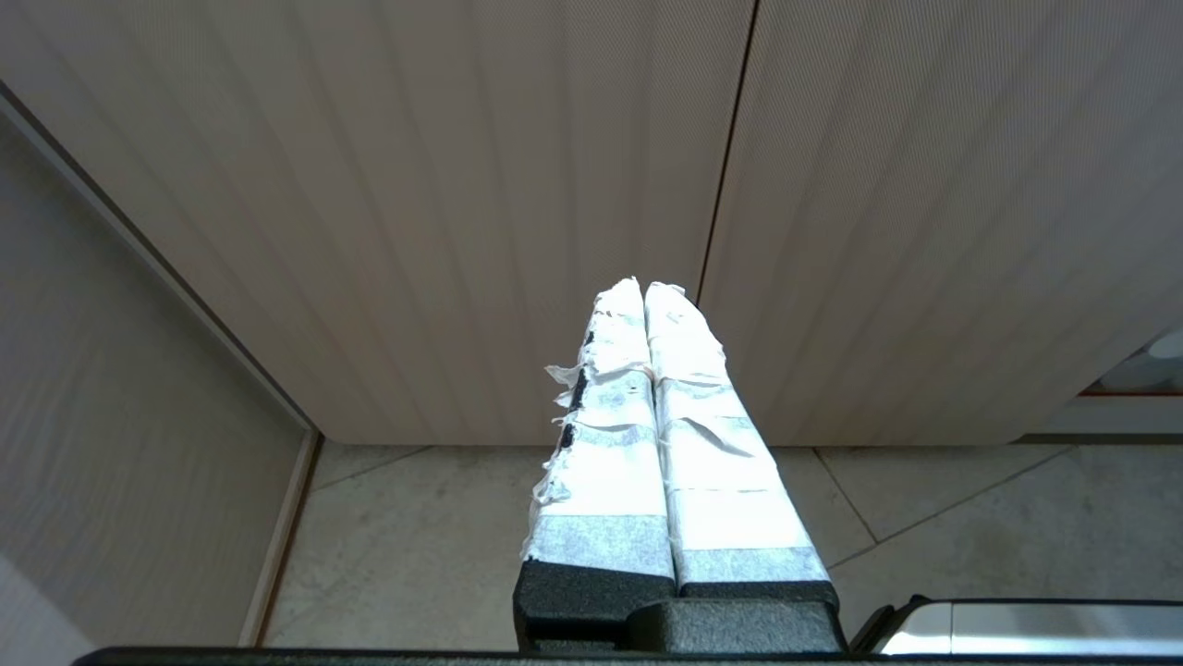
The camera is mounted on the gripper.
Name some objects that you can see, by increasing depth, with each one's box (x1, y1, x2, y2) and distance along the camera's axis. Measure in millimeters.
1. gray wooden panel: [0, 0, 751, 445], 414 mm
2. beige wooden cabinet: [0, 0, 1183, 445], 416 mm
3. gray wooden panel: [701, 0, 1183, 446], 418 mm
4. gray wooden panel: [0, 118, 303, 663], 506 mm

